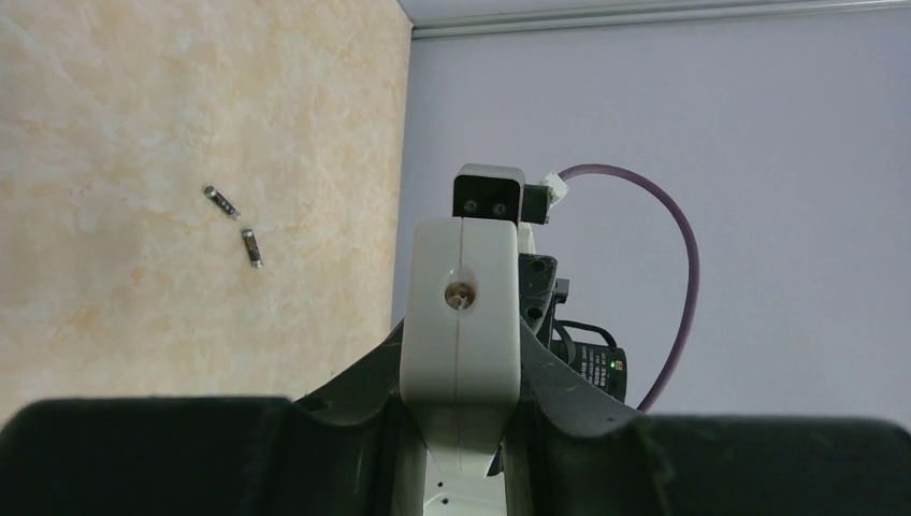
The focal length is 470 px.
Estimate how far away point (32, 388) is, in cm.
29.7
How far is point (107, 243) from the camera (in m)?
0.34
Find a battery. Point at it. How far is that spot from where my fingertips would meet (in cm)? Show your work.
Where the fingertips would meet: at (463, 318), depth ~ 14.9 cm
Battery: at (213, 194), depth ~ 42.9 cm
Ahead = object depth - fingertip depth = 42.9 - 14.9 = 28.0 cm
Right of the fingertips ~ -23.3 cm
Down from the fingertips ~ -7.9 cm
Distance = sqrt(ahead**2 + right**2 + down**2) = sqrt(28.0**2 + (-23.3)**2 + (-7.9)**2) = 37.3 cm
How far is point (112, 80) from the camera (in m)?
0.34
